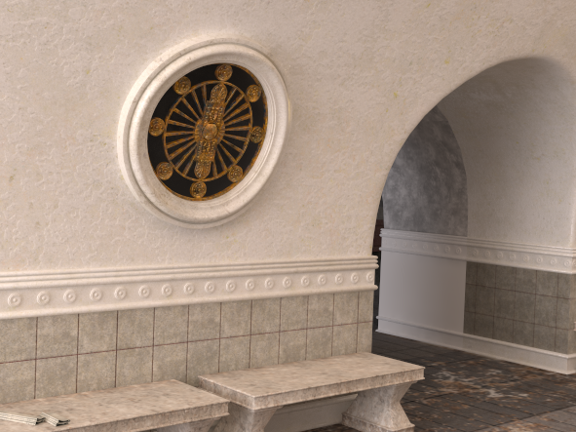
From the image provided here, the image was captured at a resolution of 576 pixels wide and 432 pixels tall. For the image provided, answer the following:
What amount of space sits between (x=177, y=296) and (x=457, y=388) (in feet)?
10.5

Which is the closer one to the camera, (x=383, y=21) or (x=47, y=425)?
(x=47, y=425)

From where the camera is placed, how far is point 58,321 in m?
4.99

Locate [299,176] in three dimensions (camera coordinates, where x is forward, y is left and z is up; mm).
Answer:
(5970, -82, 270)

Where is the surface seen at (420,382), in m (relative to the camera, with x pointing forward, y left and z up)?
(7.77, -1.19, -1.50)

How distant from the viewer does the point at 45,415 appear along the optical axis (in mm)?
4534

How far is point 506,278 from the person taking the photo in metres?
8.87

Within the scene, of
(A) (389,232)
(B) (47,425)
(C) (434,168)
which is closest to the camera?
(B) (47,425)

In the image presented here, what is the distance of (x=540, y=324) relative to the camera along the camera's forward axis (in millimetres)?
8557

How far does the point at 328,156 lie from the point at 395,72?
2.50ft

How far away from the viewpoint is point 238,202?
220 inches

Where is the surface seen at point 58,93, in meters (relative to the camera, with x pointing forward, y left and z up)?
(4.71, 1.24, 0.67)

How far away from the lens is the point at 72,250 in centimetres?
501

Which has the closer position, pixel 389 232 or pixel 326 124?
pixel 326 124

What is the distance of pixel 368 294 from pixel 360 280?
0.48 feet

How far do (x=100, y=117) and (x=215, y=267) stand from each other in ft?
4.24

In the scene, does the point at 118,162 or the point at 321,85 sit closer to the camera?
the point at 118,162

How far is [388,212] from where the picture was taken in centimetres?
1019

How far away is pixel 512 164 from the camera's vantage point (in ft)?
28.5

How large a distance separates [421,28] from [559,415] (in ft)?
10.6

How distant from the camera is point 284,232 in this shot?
598 centimetres

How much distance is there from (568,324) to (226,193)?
430cm

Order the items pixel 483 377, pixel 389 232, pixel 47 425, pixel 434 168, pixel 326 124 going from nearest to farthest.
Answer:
pixel 47 425 → pixel 326 124 → pixel 483 377 → pixel 434 168 → pixel 389 232
